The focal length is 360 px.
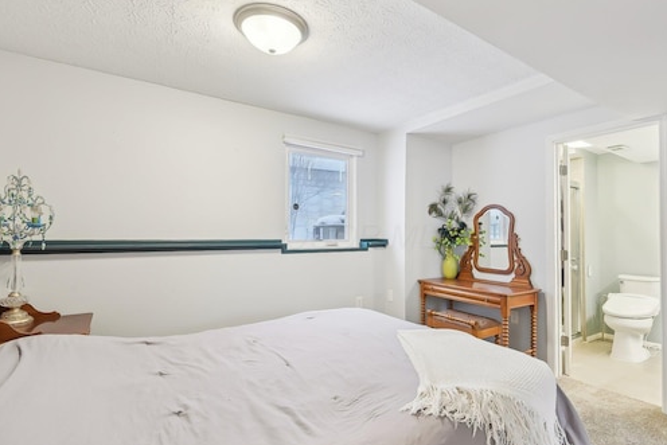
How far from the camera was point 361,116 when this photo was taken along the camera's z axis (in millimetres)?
3232

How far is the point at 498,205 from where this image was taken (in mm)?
3250

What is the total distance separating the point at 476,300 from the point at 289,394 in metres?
2.09

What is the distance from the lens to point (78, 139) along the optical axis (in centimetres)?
252

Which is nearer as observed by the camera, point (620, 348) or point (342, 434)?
point (342, 434)

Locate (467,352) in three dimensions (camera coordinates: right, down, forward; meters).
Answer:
(0.57, 0.56, 1.44)

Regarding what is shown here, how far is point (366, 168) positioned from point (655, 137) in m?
2.66

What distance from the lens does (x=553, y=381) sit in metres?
1.29

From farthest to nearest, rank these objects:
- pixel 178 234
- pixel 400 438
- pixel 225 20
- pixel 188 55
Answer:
pixel 178 234 > pixel 188 55 > pixel 225 20 > pixel 400 438

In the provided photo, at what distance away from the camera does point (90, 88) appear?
100 inches

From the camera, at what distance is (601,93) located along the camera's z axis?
6.23ft

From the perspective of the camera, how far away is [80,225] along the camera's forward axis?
8.19 ft

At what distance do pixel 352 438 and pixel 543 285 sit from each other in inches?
101

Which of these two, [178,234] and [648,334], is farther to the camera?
[648,334]

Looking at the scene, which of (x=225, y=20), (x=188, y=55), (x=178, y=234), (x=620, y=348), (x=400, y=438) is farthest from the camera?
(x=620, y=348)

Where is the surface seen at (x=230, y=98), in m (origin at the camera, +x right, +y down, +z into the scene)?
(-0.79, -0.97, 2.95)

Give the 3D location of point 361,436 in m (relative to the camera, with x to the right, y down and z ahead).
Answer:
(0.08, 0.60, 0.97)

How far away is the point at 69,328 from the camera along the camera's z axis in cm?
203

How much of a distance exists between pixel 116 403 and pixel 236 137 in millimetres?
2210

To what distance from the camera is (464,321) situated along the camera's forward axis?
2.89 metres

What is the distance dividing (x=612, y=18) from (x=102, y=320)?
10.4 feet

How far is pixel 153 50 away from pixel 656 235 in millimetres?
4924

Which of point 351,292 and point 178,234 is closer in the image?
point 178,234
